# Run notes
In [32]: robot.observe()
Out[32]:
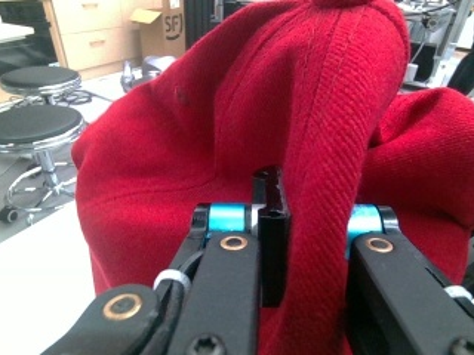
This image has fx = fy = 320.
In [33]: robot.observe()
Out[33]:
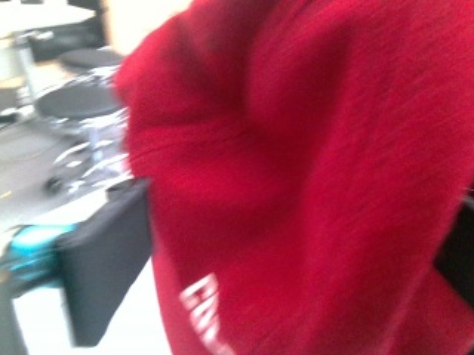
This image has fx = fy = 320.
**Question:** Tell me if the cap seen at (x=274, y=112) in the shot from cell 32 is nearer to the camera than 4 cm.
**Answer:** Nope.

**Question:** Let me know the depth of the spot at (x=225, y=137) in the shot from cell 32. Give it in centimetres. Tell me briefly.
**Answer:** It's roughly 12.4 cm from the lens.

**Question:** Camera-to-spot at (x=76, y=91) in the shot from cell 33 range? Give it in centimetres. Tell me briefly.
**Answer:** 129.1 cm.

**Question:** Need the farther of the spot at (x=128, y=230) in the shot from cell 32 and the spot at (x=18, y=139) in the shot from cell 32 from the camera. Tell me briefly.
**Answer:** Probably the spot at (x=18, y=139) in the shot from cell 32.

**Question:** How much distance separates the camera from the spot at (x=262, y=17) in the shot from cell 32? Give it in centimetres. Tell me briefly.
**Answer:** Roughly 10.4 cm.

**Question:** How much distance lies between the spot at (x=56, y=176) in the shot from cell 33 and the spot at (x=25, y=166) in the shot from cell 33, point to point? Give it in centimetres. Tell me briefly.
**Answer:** That's roughly 27.0 cm.

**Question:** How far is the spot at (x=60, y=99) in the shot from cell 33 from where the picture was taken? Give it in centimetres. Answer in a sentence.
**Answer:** The spot at (x=60, y=99) in the shot from cell 33 sits about 121.3 cm away.

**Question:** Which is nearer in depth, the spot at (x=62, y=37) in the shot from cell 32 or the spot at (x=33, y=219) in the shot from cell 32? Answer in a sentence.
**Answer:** That would be the spot at (x=33, y=219) in the shot from cell 32.

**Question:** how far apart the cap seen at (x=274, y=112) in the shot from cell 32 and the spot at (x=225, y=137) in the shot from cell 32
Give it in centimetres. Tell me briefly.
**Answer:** roughly 3.0 cm

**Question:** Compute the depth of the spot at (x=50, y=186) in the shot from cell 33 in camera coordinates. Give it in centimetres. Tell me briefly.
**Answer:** Its depth is about 140.8 cm.

